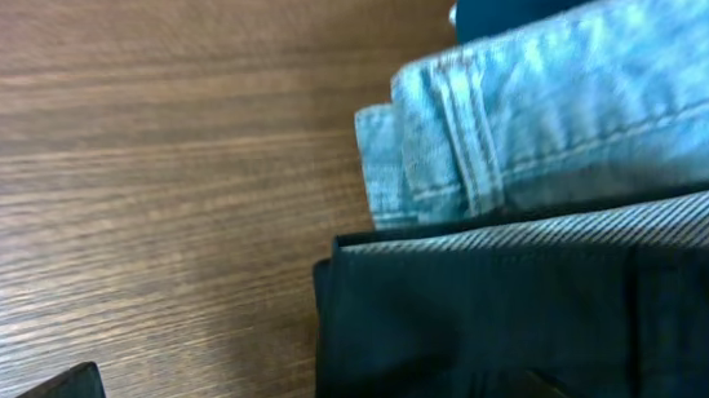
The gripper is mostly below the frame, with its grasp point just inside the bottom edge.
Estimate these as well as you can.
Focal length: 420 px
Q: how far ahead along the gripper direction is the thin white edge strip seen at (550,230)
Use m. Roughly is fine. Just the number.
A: 0.04
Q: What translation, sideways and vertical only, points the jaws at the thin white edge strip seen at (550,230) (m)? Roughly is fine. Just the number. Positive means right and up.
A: 0.07, 0.02
